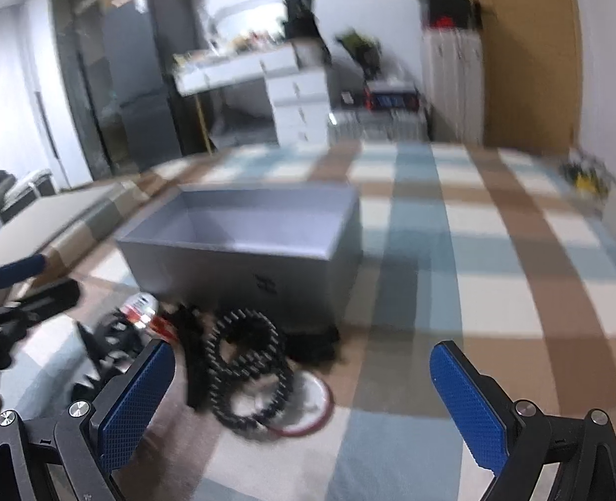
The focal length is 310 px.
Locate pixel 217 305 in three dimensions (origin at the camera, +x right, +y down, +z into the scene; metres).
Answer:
(-0.067, 0.041, 0.215)

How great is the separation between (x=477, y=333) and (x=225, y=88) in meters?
2.376

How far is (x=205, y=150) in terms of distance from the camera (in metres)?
2.076

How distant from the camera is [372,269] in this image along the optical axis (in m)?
0.248

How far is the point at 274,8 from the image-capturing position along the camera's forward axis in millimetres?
1545

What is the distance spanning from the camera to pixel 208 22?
172.6 cm

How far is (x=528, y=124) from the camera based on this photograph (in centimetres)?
155.7

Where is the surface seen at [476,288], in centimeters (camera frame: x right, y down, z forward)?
(13.1, 2.9, 21.1)

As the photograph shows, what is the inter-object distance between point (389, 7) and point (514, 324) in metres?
2.012

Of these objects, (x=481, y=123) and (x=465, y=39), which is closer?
(x=465, y=39)

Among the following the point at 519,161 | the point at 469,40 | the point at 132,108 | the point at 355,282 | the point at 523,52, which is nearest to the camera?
the point at 355,282

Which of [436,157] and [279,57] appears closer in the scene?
[436,157]

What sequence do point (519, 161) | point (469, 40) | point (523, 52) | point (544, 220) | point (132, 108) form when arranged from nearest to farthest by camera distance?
1. point (544, 220)
2. point (519, 161)
3. point (469, 40)
4. point (523, 52)
5. point (132, 108)

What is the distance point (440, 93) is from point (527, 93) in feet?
2.831

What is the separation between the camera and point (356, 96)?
1386 millimetres

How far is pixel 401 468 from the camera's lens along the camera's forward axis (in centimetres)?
11.7

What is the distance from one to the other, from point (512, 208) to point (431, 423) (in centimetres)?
28.0

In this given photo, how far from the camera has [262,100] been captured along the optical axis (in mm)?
2022

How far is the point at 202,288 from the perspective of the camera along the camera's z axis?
21.0cm

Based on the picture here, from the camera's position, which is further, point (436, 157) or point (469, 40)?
point (469, 40)

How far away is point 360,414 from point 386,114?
1.347m

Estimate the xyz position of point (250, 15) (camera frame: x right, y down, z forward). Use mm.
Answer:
(-389, -1604, 1601)

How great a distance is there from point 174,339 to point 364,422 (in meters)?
0.144
